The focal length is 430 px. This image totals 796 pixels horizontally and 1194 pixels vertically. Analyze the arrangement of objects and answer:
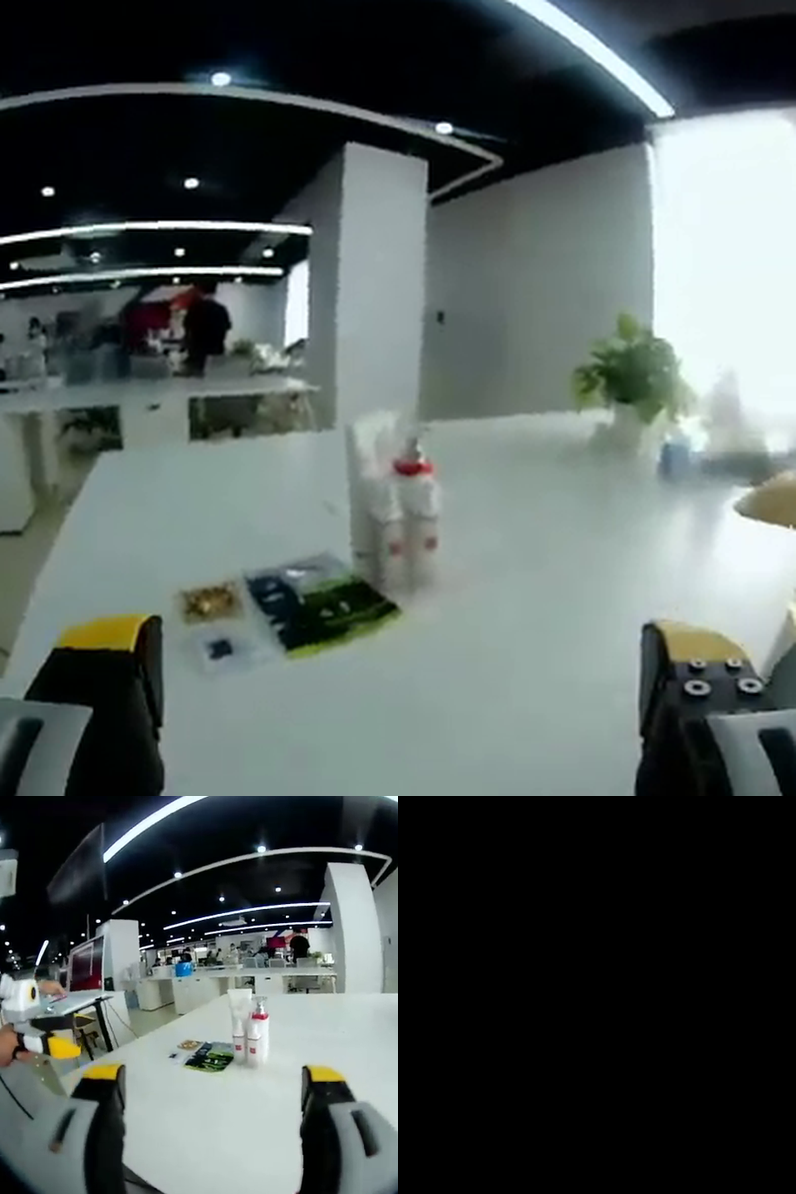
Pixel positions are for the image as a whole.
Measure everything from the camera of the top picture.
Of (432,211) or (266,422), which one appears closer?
(266,422)

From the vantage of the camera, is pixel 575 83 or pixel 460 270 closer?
pixel 575 83

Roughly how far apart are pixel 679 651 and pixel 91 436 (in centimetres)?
488.0

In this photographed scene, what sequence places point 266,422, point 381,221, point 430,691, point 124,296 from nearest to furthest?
1. point 430,691
2. point 381,221
3. point 266,422
4. point 124,296

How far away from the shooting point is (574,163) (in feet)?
8.448

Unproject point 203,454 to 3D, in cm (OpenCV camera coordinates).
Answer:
(-46.4, 12.9, 94.2)

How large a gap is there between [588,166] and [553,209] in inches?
16.97

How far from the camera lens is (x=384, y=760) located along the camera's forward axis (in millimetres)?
202

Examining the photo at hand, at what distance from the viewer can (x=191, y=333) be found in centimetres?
380.4

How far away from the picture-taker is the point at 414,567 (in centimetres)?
42.5

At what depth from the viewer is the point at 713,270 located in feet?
6.152

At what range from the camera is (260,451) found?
0.999 meters

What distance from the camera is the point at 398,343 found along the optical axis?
303.3cm

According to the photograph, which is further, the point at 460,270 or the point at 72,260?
the point at 72,260

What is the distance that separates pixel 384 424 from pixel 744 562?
20.53 inches

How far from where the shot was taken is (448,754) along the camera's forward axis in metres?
0.207

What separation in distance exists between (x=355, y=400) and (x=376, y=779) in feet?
9.061

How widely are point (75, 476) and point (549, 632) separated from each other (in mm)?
3696

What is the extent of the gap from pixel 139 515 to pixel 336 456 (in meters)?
0.483

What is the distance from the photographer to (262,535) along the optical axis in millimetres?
539

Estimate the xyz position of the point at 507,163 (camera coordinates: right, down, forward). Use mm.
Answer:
(888, -1961, 3092)

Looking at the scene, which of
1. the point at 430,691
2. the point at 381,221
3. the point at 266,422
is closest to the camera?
the point at 430,691

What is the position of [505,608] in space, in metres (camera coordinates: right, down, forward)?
(0.107, 0.209, 0.381)
